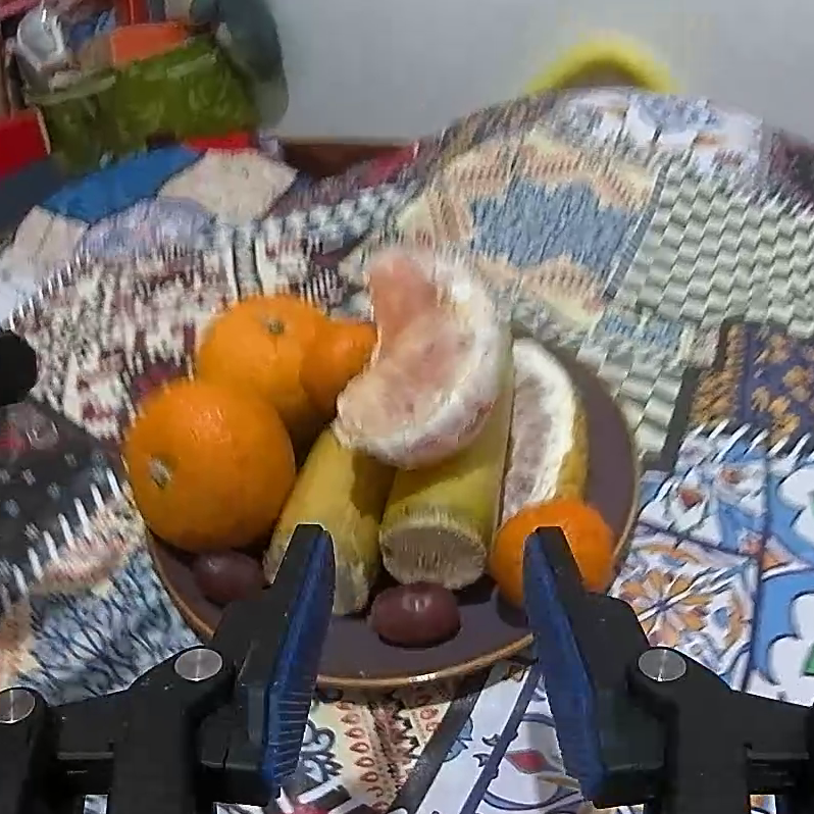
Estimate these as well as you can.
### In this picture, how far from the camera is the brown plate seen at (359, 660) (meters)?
The camera is 0.181 m from the brown plate seen at (359, 660).

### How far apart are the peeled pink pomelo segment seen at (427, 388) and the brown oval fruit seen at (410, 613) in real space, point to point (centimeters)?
approx 7.0 cm

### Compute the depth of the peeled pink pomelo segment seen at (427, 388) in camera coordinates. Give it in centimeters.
It's about 19.0 cm away.

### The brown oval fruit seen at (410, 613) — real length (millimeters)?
Roughly 28 mm.

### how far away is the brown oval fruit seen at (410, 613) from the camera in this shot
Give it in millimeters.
188 mm, roughly.

